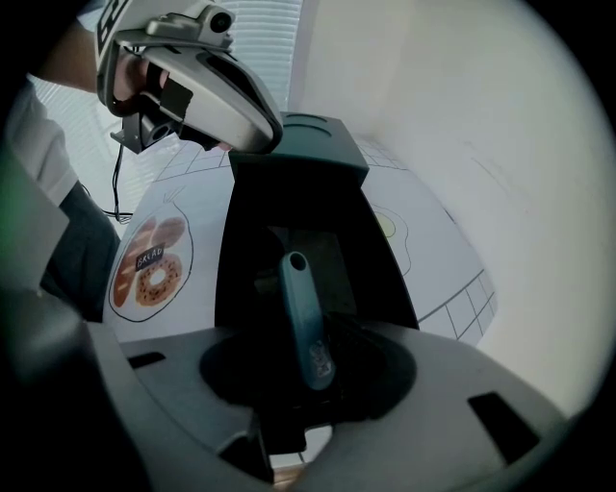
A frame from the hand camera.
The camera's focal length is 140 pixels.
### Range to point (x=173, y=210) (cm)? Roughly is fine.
Around 16 cm.

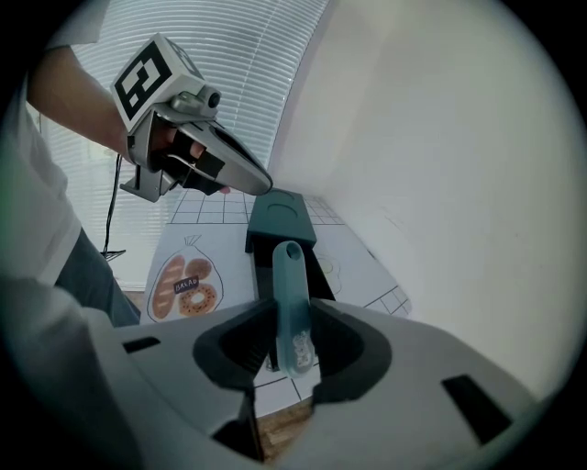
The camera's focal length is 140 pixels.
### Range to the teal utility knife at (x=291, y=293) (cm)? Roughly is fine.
Around 11 cm.

